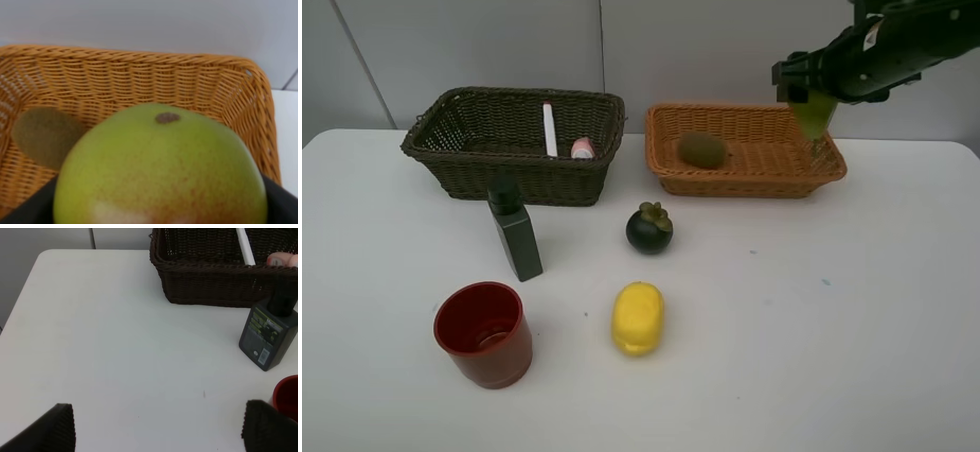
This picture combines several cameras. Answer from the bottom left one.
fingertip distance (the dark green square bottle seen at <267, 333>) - 328 mm
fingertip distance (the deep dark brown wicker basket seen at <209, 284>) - 410 mm
